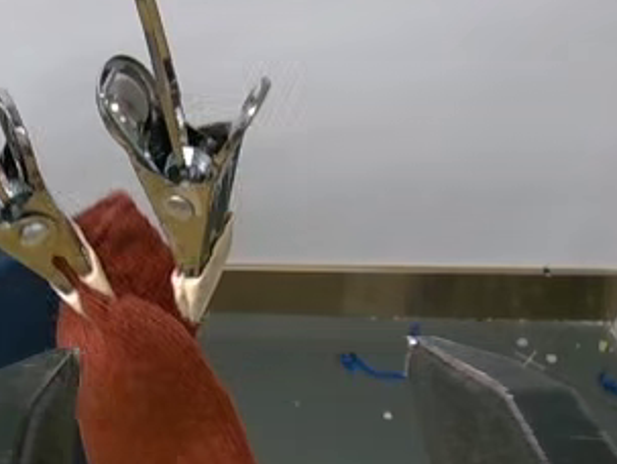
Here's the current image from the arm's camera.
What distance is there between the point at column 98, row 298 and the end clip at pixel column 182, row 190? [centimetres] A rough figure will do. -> That's roughly 4 centimeters.
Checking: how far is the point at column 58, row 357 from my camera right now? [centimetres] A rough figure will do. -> Approximately 9 centimeters.
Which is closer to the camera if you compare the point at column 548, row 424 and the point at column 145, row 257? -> The point at column 548, row 424 is the nearer one.
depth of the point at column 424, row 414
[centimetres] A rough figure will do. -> About 10 centimeters from the camera.
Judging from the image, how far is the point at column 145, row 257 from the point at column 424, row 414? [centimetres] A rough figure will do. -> I get 12 centimeters.
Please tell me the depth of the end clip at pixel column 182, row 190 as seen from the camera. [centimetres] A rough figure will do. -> The end clip at pixel column 182, row 190 sits about 18 centimeters away.
